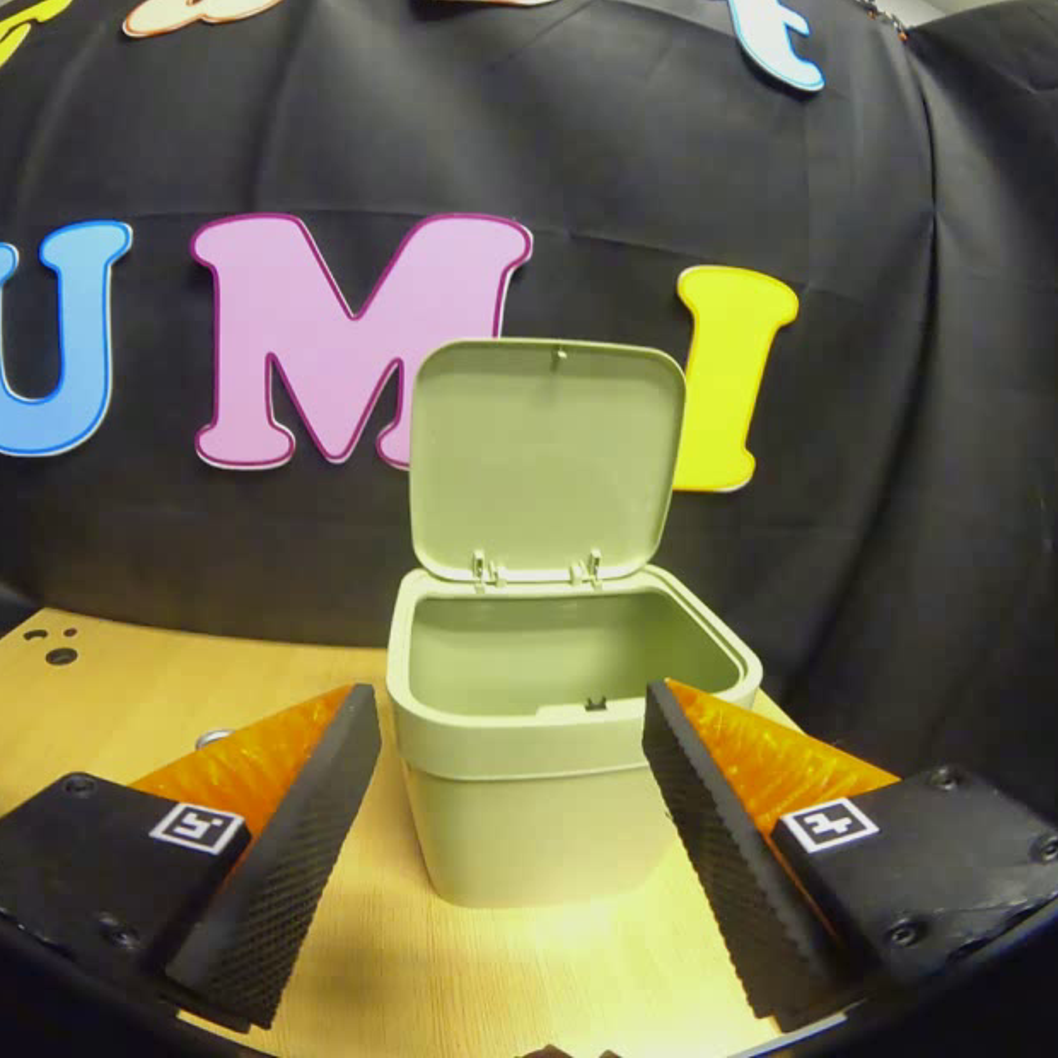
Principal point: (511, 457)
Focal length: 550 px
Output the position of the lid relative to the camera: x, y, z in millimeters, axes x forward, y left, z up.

(365, -24, 37)

